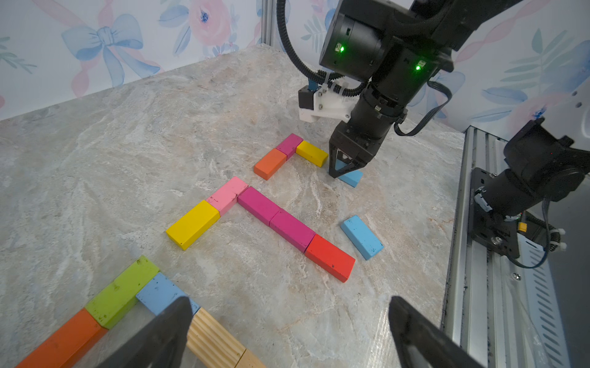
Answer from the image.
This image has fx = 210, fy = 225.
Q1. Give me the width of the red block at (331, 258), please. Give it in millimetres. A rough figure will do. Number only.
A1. 31

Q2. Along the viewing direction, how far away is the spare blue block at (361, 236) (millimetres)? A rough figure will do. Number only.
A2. 293

